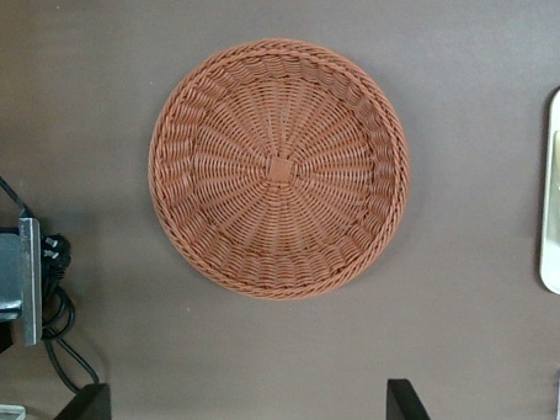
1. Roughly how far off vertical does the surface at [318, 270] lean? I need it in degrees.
42
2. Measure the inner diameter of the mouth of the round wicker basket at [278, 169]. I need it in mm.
274
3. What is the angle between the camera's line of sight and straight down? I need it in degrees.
12
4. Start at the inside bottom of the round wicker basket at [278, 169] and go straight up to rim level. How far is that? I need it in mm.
43
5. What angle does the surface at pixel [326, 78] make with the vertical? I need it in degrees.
32
